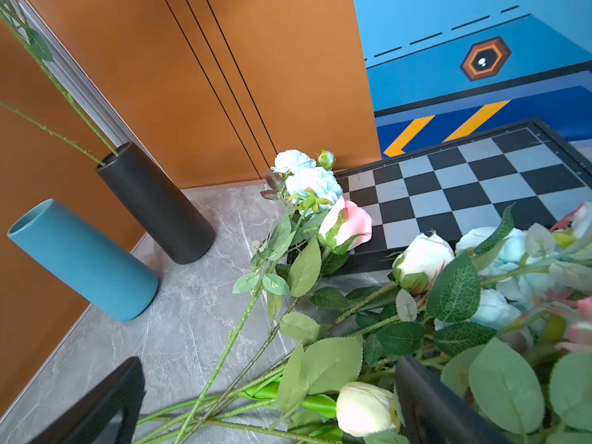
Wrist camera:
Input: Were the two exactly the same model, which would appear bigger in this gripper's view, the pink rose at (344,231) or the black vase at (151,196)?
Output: The pink rose.
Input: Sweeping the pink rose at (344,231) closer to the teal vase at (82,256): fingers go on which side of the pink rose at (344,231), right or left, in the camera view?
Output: Right.
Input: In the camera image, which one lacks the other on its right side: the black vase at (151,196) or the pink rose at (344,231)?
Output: The pink rose.
